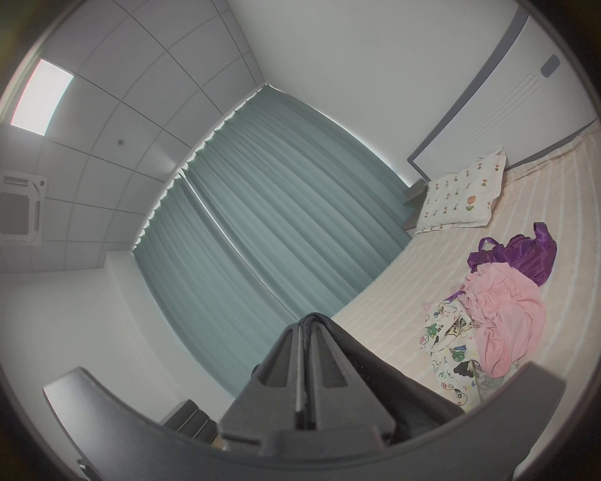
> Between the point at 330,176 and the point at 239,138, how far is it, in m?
approx. 1.21 meters
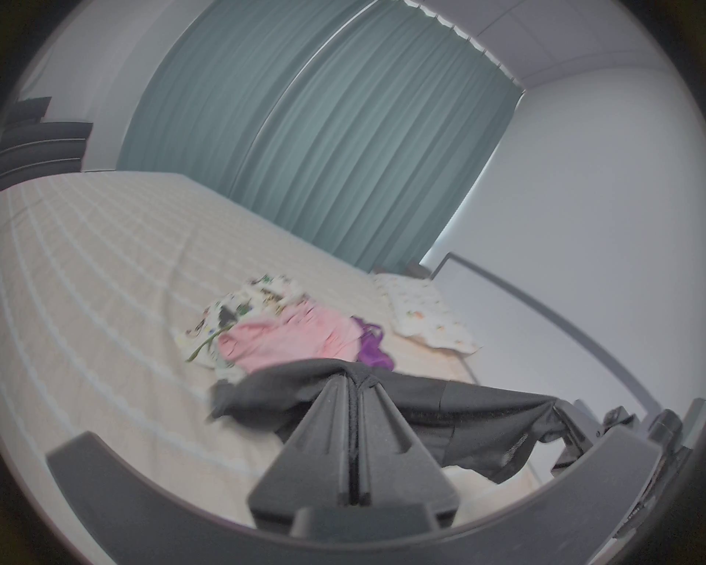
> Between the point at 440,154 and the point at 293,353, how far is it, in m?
approx. 1.75 meters
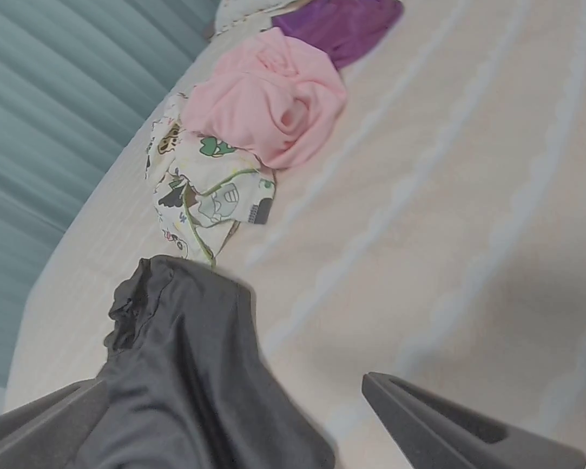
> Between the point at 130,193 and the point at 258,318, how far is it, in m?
approx. 0.55 meters
